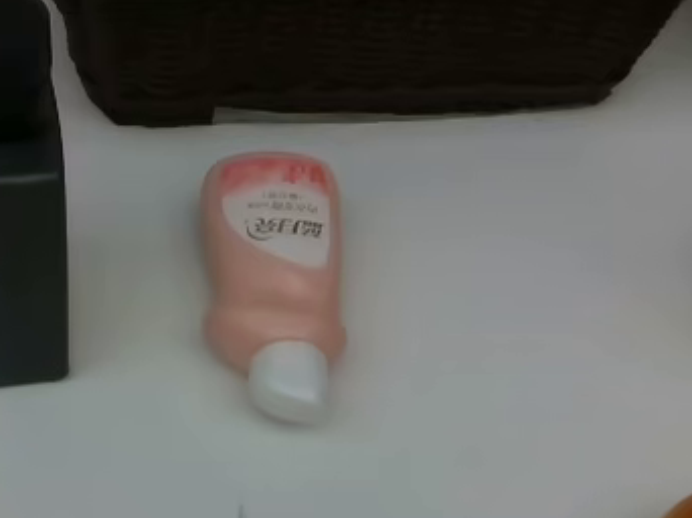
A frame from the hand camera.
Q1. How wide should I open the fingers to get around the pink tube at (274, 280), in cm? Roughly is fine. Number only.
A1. 5

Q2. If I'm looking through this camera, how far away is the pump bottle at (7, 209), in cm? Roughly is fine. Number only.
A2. 37

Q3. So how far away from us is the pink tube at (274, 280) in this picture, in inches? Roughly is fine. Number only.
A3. 18

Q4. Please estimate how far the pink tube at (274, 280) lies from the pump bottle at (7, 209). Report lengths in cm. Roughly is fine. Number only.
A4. 11

